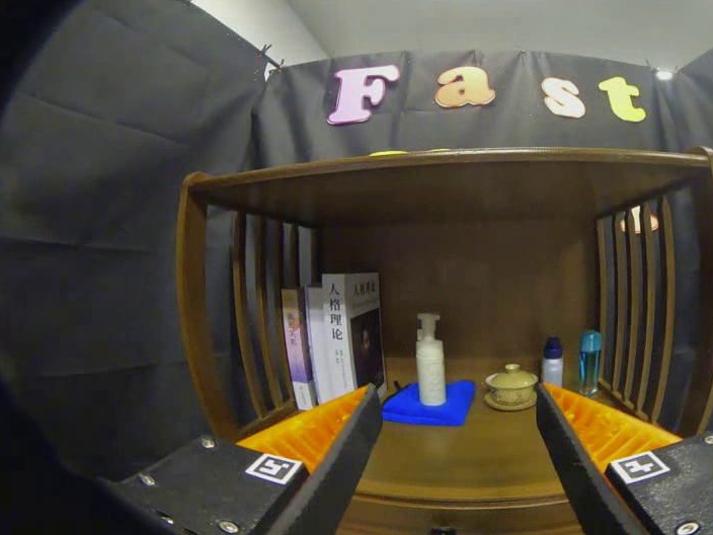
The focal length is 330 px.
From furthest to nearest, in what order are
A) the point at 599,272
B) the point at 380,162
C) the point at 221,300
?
1. the point at 221,300
2. the point at 599,272
3. the point at 380,162

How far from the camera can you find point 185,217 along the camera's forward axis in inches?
13.43

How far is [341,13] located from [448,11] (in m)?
0.899

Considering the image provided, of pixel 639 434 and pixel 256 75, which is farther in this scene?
pixel 256 75

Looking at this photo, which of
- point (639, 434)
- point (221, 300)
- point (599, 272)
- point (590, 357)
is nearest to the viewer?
point (639, 434)

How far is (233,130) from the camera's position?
1188 mm

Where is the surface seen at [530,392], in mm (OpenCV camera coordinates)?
(250, 229, 426)

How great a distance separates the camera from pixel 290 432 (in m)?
0.108

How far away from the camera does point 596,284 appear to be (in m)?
0.476

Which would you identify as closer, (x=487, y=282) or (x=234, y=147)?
(x=487, y=282)

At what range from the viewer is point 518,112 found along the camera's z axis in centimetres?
98.6

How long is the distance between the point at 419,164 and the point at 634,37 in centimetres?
268.1

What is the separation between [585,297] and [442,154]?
1.484 ft

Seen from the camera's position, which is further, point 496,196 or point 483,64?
point 483,64

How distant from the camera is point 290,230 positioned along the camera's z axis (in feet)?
1.912

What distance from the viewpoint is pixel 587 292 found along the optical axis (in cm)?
48.6

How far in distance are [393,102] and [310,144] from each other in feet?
1.237

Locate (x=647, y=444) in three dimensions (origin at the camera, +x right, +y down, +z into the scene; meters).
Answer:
(0.082, 0.068, 0.058)

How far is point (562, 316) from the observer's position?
1.656 feet

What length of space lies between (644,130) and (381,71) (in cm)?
113.9

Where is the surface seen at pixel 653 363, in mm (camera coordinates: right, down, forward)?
(362, 155, 279)

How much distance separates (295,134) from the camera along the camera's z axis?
4.126 feet

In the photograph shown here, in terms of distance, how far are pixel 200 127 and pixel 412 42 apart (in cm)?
211.3
